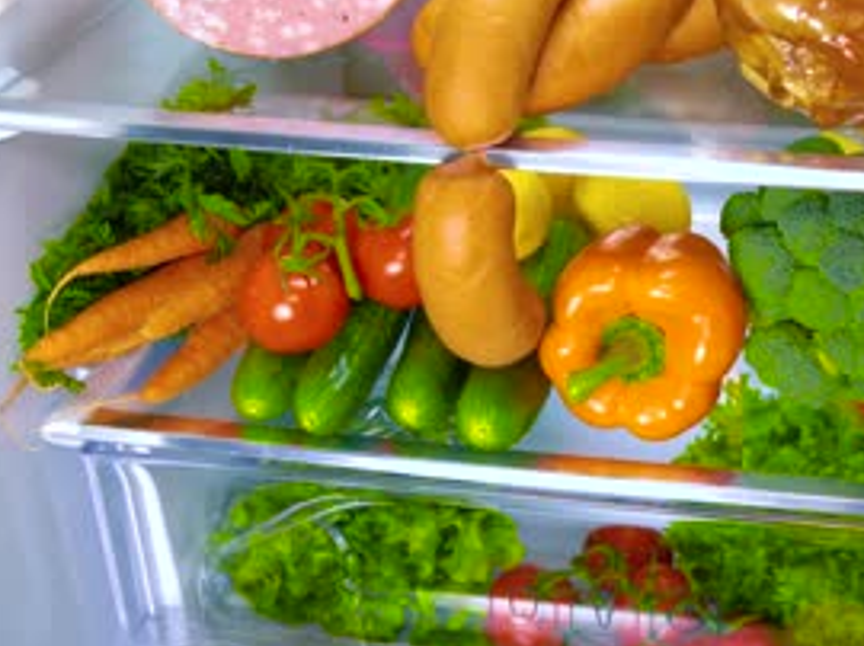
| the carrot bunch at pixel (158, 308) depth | 1.26 m |
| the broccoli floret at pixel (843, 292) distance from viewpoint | 1.18 m |
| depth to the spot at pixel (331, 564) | 1.33 m |
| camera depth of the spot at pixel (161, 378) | 1.27 m |
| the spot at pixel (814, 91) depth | 1.09 m |
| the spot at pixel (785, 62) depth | 1.09 m |
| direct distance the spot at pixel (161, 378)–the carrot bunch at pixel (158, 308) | 0.04 m |
